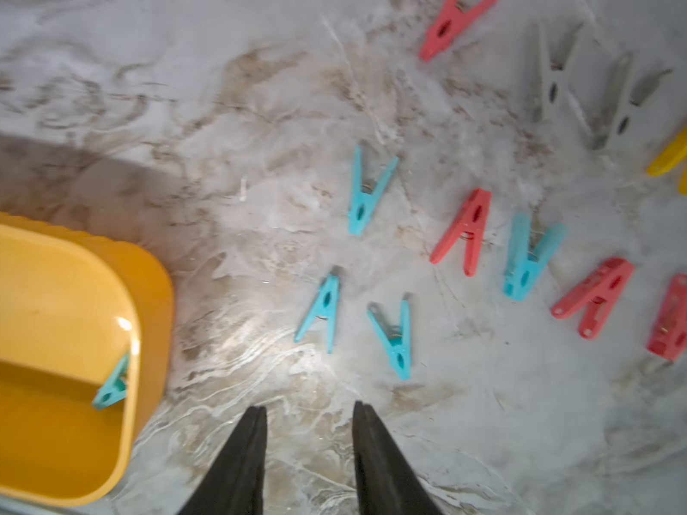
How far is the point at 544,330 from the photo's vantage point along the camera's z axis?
0.780ft

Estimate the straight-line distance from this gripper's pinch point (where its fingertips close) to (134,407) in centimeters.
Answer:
13.4

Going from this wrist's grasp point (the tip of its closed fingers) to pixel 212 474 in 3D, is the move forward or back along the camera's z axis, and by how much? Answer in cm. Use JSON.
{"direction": "back", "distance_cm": 3.2}

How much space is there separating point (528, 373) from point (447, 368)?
62 mm

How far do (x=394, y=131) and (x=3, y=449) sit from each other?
1.169 feet

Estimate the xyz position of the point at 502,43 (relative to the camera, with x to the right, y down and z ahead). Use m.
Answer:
(0.102, -0.130, 0.201)

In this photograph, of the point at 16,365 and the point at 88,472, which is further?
the point at 16,365

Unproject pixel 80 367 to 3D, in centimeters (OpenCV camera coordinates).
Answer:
(-22.0, 8.6, 21.8)

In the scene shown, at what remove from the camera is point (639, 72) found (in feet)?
0.691

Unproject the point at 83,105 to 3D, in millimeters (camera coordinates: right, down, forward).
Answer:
(-187, -102, 186)

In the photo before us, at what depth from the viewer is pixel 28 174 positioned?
0.627ft

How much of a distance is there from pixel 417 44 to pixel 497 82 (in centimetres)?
5.9

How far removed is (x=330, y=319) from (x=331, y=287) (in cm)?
2.3

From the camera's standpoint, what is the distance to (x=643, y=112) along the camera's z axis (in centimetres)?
20.4

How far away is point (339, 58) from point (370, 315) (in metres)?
0.169

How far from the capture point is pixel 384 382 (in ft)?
0.778

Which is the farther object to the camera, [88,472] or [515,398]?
[515,398]

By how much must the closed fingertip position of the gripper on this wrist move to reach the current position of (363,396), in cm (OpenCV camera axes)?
(2.5, 5.5, 14.3)

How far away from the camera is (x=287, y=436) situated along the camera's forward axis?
24.0cm

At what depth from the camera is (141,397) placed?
0.546ft

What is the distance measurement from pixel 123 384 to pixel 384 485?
0.801 feet

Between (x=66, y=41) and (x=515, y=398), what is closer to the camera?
(x=66, y=41)

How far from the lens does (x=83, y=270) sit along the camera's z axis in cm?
20.4

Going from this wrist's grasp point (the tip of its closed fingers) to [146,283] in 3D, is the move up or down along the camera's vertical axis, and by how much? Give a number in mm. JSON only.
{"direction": "up", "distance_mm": 35}

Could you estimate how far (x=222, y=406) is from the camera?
9.14 inches
